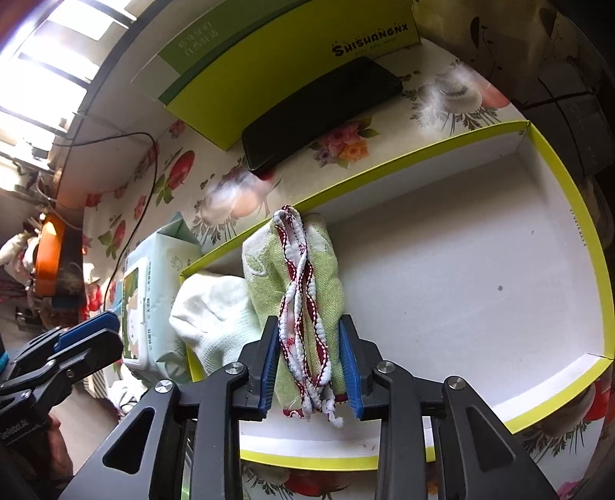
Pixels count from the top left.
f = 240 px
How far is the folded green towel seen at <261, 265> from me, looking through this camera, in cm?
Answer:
13.1 cm.
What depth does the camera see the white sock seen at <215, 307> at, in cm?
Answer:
15.1 cm.
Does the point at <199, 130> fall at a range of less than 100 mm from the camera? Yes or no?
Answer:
No.
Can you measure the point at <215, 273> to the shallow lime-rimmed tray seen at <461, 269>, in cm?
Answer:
17.5 cm.
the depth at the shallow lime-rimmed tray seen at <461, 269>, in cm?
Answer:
11.4 cm.
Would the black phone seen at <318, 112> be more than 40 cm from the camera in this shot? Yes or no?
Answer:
No.
